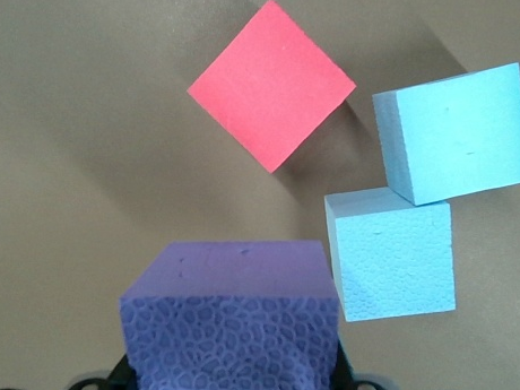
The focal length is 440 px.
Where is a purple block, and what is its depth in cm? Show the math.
Position in the image: (232, 336)
Edges: (128, 353), (336, 353)
Size in pixels = 336 − 128 = 208 px
Physical size ≈ 5.9 cm
Depth = focal length × physical size ÷ size in pixels = 440 × 5.9 ÷ 208 = 12.5 cm
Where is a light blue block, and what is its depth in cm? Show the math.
Position in the image: (452, 135)
Edges: (444, 81), (468, 192)
Size in pixels = √((468 − 444)² + (192 − 81)²) = 114 px
Physical size ≈ 5.8 cm
Depth = focal length × physical size ÷ size in pixels = 440 × 5.8 ÷ 114 = 22.4 cm
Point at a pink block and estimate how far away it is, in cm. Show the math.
Position in the image: (271, 86)
Edges: (228, 130), (313, 43)
Size in pixels = √((313 − 228)² + (130 − 43)²) = 122 px
Physical size ≈ 6.0 cm
Depth = focal length × physical size ÷ size in pixels = 440 × 6.0 ÷ 122 = 21.6 cm
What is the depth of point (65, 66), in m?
0.278
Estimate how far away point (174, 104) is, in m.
0.280
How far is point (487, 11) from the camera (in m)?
0.262
